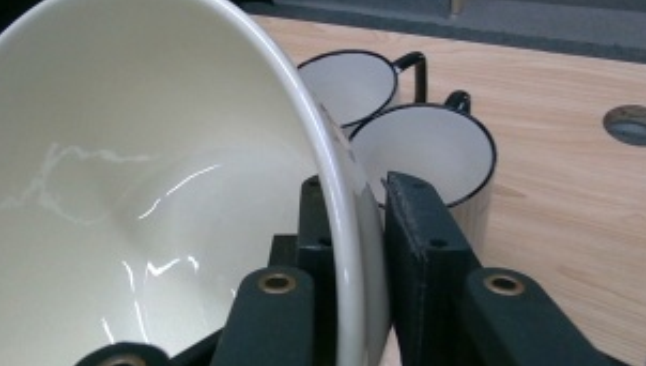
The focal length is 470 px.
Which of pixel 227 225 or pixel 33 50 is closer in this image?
pixel 33 50

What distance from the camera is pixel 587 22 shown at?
4.614ft

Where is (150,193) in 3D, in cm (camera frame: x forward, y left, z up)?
(18.1, 6.7, -0.4)

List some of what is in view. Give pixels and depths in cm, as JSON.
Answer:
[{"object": "mugs", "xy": [439, 153], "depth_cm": 29.7}, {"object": "bowl", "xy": [116, 234], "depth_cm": 17.9}]

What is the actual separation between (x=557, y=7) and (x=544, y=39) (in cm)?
18.5

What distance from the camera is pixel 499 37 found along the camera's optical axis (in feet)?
4.72

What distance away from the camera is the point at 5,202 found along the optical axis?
164mm

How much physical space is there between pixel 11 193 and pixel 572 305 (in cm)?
30.2

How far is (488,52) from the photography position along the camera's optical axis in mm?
470

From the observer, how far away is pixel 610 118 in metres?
0.38

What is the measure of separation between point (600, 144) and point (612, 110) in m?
0.04

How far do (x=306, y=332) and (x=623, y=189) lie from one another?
35.3 centimetres

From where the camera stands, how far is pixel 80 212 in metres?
0.18

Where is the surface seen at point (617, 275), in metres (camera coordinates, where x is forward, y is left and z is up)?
(0.294, -0.188, -0.059)

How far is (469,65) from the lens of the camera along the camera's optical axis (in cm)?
46.2

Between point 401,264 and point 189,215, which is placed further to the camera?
point 189,215

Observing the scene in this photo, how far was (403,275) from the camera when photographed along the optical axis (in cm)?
8.1

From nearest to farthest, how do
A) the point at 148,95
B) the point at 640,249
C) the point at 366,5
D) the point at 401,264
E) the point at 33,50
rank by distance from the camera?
the point at 401,264
the point at 33,50
the point at 148,95
the point at 640,249
the point at 366,5
